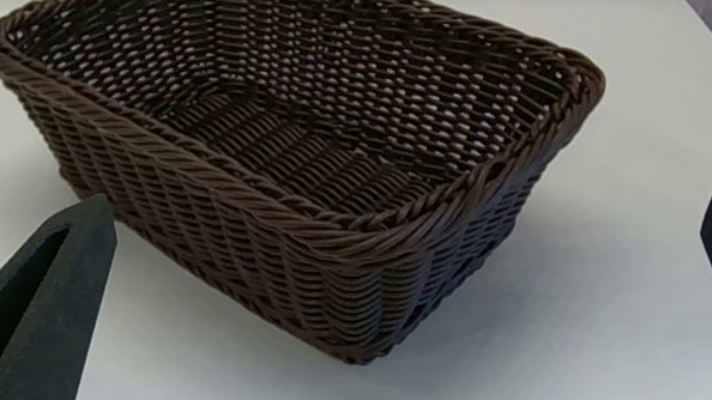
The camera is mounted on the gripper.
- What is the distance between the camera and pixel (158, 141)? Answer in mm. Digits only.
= 340
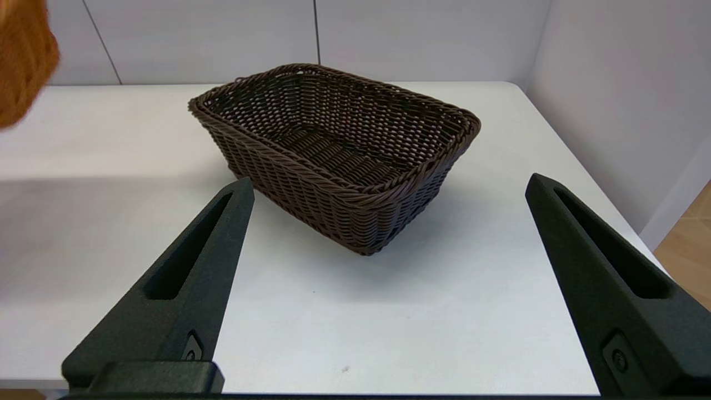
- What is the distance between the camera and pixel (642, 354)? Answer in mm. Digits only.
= 71
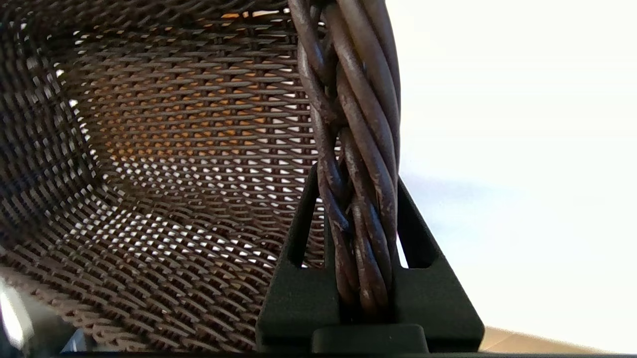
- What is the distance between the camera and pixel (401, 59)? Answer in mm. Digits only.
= 431
